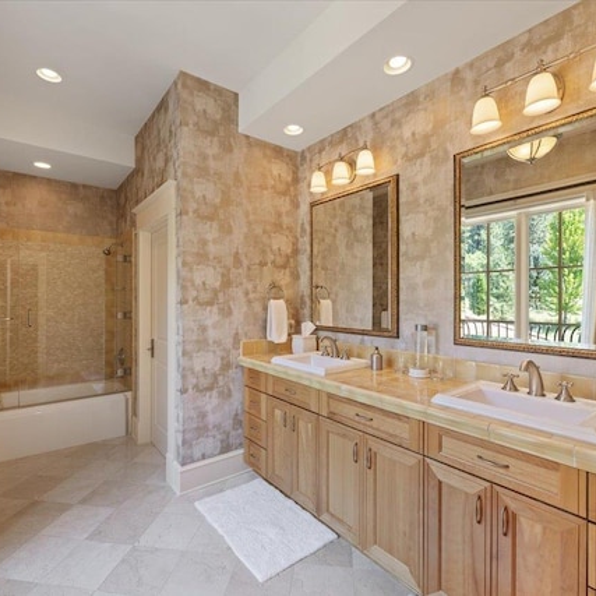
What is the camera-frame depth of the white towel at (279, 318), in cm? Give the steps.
Opposite edges: (277, 298), (277, 343)
Real span parallel to the image plane: about 35.0 cm
Span in pixels = 343 - 298 = 45 px
Focal length: about 350 px
Distance = focal length * real span / span in pixels = 350 * 35.0 / 45 = 272.2 cm
